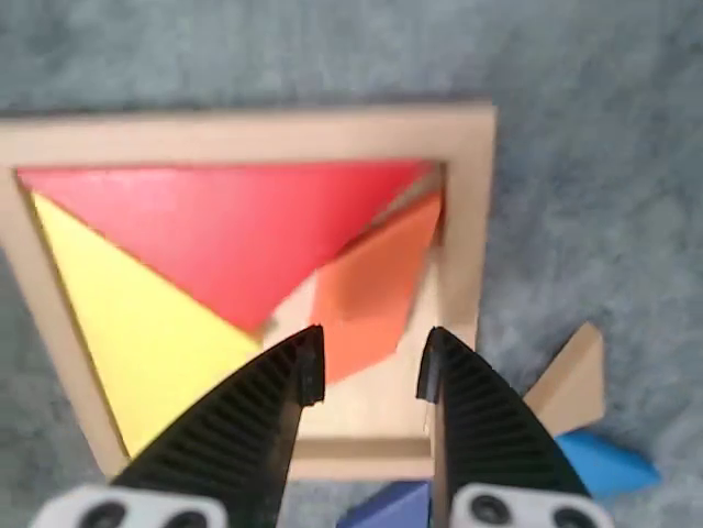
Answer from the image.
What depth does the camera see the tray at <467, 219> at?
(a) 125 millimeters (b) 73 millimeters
(a) 125 millimeters
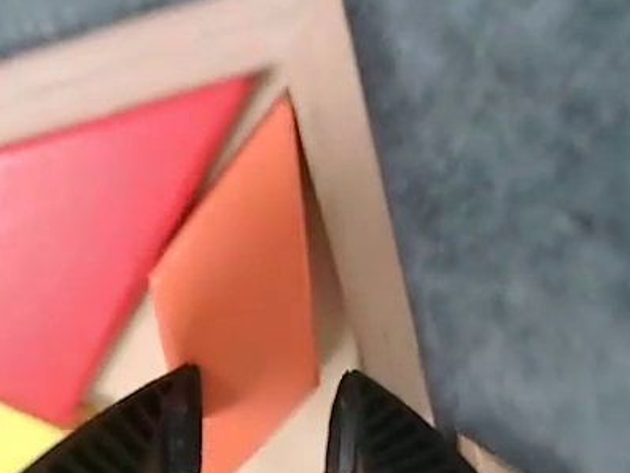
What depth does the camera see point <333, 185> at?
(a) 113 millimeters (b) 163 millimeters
(a) 113 millimeters
